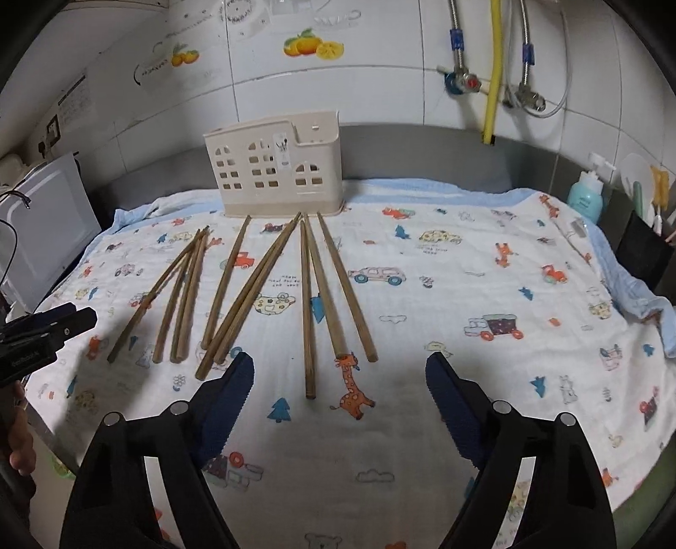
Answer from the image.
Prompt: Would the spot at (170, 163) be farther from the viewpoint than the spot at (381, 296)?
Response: Yes

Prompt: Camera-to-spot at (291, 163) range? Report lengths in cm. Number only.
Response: 30.8

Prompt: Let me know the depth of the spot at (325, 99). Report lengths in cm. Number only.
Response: 35.8

